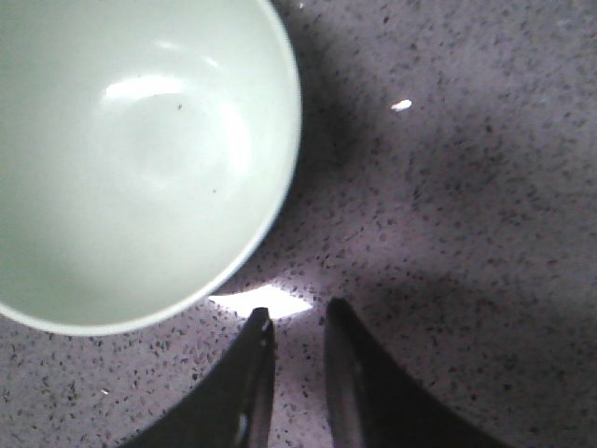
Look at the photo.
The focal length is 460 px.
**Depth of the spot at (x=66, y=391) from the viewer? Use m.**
0.19

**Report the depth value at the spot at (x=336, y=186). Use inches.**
7

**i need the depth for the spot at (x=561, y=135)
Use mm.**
174

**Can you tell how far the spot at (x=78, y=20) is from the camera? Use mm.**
179

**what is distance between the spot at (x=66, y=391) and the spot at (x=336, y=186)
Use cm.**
14

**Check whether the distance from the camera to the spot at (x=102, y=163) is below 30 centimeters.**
Yes.

